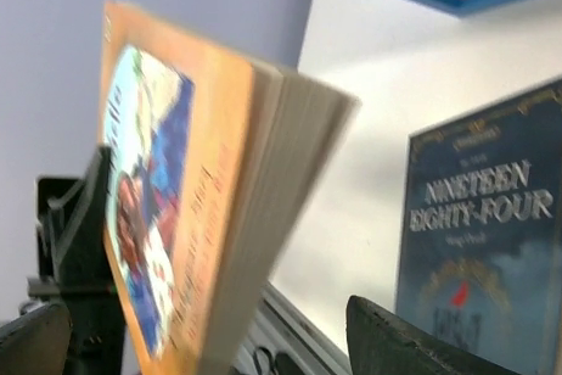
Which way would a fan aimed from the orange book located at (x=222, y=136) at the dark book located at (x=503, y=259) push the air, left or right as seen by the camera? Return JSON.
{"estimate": "right"}
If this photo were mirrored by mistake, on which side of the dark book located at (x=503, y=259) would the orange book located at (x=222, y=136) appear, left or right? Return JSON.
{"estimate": "right"}
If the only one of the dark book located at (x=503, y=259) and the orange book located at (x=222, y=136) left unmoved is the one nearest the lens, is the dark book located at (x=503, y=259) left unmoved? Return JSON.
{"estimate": "no"}
